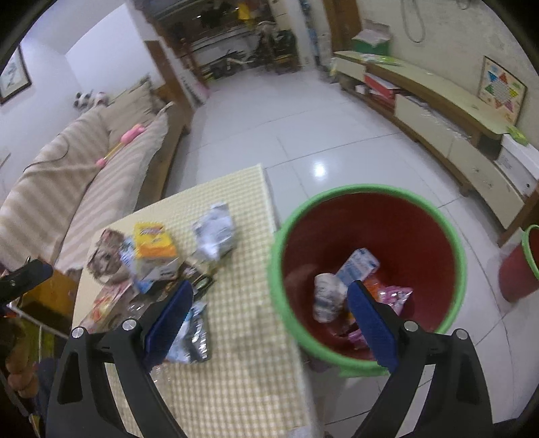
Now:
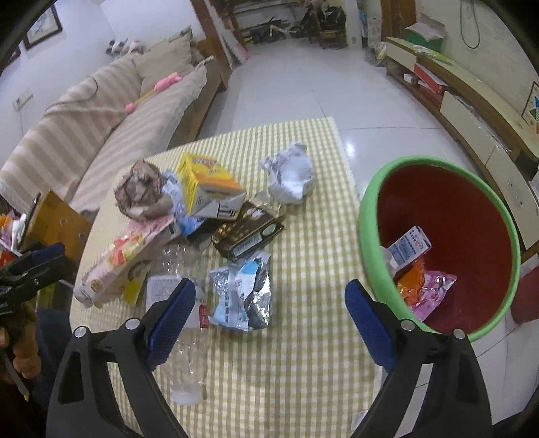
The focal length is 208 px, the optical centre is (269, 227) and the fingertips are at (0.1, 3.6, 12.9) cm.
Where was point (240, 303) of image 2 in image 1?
[183, 343]
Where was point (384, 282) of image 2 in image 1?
[289, 321]
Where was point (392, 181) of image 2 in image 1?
[307, 221]
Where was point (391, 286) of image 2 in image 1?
[295, 324]
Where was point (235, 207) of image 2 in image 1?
[173, 269]
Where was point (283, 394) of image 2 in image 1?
[228, 412]
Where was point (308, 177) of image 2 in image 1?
[227, 235]
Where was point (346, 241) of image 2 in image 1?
[265, 285]
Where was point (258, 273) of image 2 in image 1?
[192, 321]
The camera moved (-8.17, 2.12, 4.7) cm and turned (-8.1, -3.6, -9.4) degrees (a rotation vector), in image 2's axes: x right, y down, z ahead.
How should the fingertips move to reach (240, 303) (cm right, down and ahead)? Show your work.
Same point in image 1: (183, 343)
Lens distortion: too large to triangulate
Depth by eye ≈ 17.1 cm
Right of the camera ≈ -2.6 cm
Down from the camera ≈ 6.6 cm
From the fingertips = (right, down, depth) − fingertips = (-2.6, 6.6, 17.1) − (0.1, 3.6, 12.9) = (-2.7, 3.0, 4.2) cm
Between the fingers? no
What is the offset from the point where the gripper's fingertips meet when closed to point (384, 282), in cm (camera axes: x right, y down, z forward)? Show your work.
Same point in image 1: (289, 321)
Lens distortion: too large to triangulate
Depth by eye ≈ 15.6 cm
Right of the camera ≈ 9.9 cm
Down from the camera ≈ 4.8 cm
From the fingertips = (right, down, depth) − fingertips = (9.9, 4.8, 15.6) − (0.1, 3.6, 12.9) = (9.8, 1.2, 2.7) cm
Between the fingers? no
